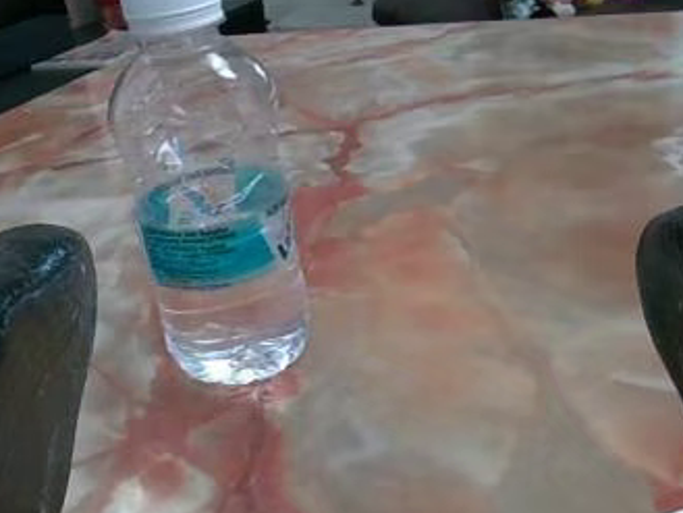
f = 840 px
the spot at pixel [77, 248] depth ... 3.6 in
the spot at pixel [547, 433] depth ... 10.0 in
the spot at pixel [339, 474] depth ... 9.7 in
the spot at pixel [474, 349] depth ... 11.7 in
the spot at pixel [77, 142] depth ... 23.9 in
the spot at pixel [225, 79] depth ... 10.2 in
